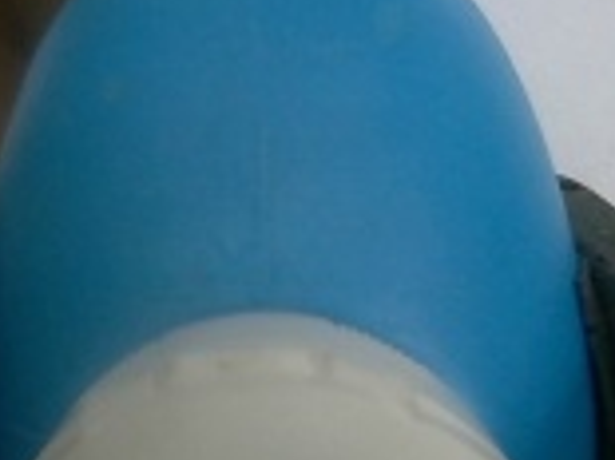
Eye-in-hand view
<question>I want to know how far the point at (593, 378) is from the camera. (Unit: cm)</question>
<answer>8.8 cm.</answer>
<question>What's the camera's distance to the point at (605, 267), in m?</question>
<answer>0.089 m.</answer>
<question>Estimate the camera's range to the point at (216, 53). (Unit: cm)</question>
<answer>8.0 cm.</answer>
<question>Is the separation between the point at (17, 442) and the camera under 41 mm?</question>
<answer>No.</answer>
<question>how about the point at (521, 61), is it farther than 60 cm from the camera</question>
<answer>No.</answer>
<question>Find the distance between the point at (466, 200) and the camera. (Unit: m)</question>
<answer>0.082 m.</answer>
